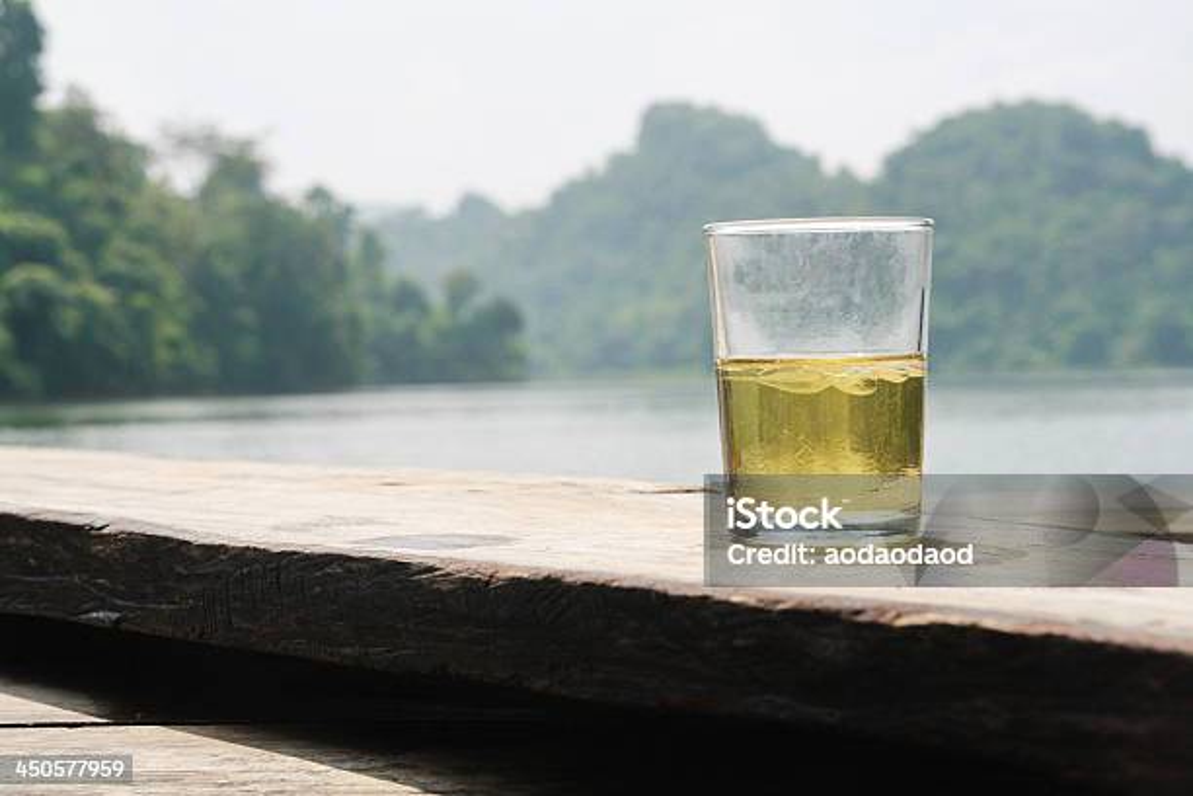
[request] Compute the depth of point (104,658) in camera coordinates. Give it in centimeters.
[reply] Looks like 100.6 centimeters.
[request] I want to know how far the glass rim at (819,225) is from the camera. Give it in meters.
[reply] It's roughly 0.797 meters from the lens.
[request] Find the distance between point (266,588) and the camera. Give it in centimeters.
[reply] Depth: 85.6 centimeters.
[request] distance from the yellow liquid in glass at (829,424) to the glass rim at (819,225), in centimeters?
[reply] That's roughly 6.3 centimeters.
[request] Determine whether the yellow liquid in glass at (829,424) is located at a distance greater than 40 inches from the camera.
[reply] No.
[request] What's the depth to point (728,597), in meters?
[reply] Approximately 0.721 meters.
